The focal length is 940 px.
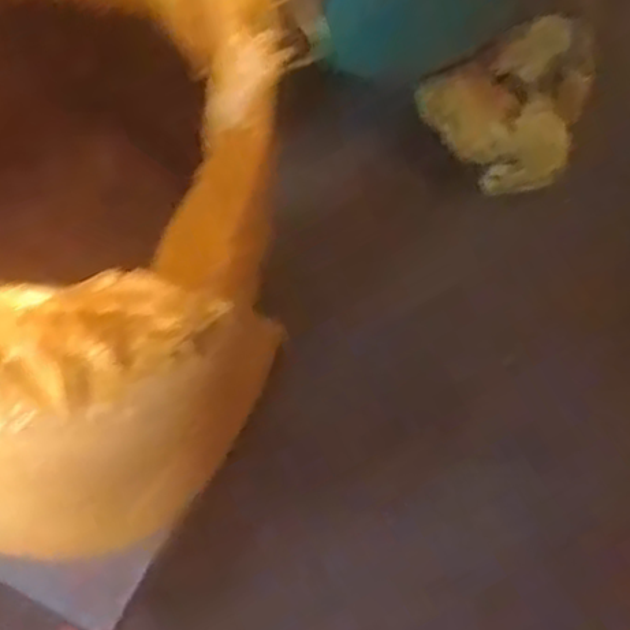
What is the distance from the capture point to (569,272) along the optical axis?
1.59m

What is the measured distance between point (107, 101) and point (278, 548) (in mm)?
924

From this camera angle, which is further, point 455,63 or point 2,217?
point 455,63

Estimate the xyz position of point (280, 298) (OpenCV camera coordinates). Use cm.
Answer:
(-6.8, -3.0, 185.2)

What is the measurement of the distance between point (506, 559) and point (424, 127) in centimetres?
72.1

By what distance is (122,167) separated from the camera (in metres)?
0.84

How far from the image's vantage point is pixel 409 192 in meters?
1.66

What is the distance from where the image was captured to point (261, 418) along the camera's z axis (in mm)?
1591

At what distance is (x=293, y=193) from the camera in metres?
1.75

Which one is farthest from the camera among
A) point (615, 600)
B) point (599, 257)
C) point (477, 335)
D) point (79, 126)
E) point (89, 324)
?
point (477, 335)

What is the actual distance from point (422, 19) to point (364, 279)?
505 mm

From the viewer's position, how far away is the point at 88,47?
2.556 feet

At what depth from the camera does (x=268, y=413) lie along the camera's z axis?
63.03 inches

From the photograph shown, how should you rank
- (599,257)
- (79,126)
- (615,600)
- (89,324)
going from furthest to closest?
(599,257) → (615,600) → (79,126) → (89,324)

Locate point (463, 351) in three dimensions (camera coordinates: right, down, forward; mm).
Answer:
(276, 71, 1752)

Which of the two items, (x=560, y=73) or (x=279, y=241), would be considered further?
(x=279, y=241)

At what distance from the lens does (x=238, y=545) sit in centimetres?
152.6

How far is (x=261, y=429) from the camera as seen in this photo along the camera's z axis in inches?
62.59

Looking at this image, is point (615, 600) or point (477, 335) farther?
point (477, 335)

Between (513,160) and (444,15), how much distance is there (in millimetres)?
247

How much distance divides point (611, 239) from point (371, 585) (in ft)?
2.27

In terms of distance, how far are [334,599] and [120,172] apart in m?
0.95

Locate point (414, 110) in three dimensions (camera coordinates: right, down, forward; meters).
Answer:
(0.161, -0.329, 1.560)
